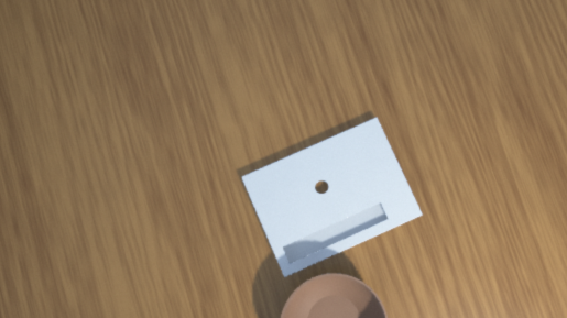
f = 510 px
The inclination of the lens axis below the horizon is 81 deg.
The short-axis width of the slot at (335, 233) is 1.8 cm.
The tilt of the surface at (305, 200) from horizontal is 0 deg.
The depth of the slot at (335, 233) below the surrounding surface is 0.6 cm.
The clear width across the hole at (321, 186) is 1.4 cm.
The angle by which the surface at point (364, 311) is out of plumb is 55 deg.
